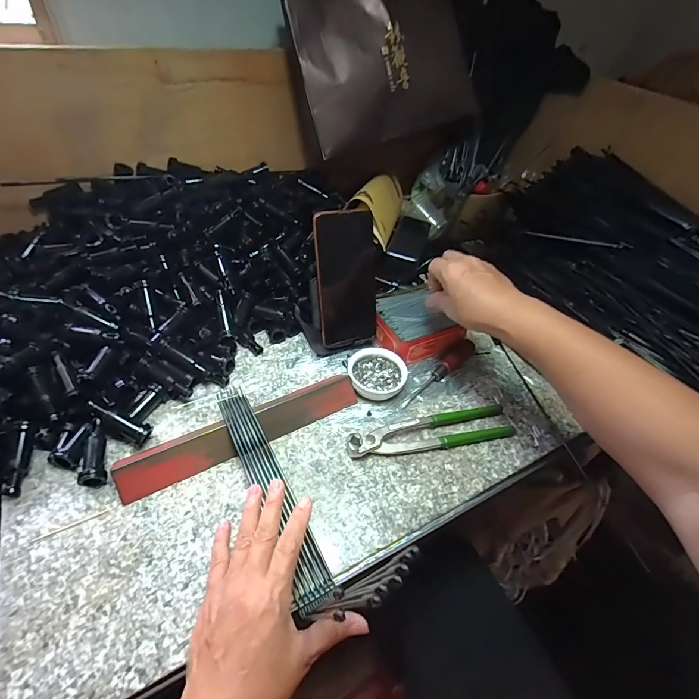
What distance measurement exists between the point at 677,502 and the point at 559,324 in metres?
0.166

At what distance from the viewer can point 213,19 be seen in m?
0.609

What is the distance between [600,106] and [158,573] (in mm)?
985

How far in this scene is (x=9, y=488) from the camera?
1.192ft

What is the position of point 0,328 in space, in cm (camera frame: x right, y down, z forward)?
(-37.8, -2.2, 42.1)

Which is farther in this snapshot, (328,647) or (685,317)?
(685,317)

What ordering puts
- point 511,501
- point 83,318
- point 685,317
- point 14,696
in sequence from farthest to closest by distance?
point 511,501, point 685,317, point 83,318, point 14,696

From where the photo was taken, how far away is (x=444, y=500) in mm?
402

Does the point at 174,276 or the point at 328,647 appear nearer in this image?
the point at 328,647

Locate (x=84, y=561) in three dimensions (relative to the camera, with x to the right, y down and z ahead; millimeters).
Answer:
(-228, 183, 334)

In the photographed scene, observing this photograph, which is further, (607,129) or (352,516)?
(607,129)

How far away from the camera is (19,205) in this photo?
575mm

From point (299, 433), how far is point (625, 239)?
562 millimetres

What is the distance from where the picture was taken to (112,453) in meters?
0.404

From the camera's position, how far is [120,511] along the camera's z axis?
365mm

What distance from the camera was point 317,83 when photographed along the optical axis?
0.546 m

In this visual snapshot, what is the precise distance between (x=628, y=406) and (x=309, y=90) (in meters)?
0.554

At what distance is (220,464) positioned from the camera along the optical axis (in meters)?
0.406

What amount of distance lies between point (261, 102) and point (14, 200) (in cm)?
39.4

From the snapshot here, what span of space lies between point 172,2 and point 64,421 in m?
0.618

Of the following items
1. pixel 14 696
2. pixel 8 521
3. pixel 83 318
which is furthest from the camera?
pixel 83 318

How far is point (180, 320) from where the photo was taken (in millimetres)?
480

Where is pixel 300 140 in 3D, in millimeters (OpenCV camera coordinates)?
(-84, -360, 670)
